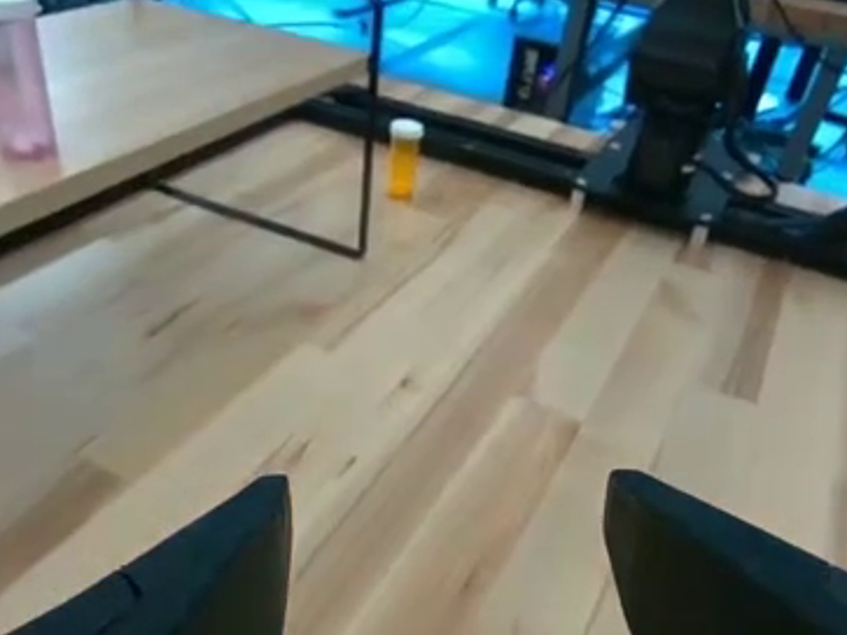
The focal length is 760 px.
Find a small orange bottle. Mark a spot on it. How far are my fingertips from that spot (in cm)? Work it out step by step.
Where the fingertips would meet: at (448, 508), depth ~ 11.0 cm
Small orange bottle: at (407, 157), depth ~ 63.0 cm
Forward = object depth - fingertip depth = 63.0 - 11.0 = 52.0 cm
Right of the fingertips ~ 1.4 cm
Down from the fingertips ~ -20.1 cm
Straight-line distance = sqrt(forward**2 + right**2 + down**2) = sqrt(52.0**2 + 1.4**2 + (-20.1)**2) = 55.8 cm
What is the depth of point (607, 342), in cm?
50.4
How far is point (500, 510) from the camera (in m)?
0.38
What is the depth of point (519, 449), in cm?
41.5
